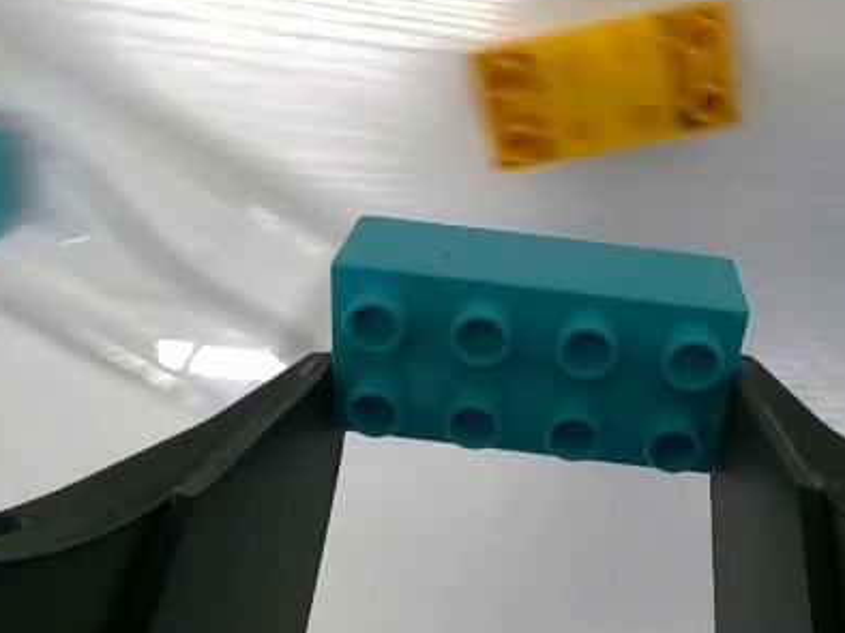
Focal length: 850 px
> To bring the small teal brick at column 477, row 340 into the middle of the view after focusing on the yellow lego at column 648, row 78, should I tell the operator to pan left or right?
left
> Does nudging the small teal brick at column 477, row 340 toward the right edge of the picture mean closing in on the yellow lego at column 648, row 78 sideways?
yes
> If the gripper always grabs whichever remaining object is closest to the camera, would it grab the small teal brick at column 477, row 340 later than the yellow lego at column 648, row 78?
no
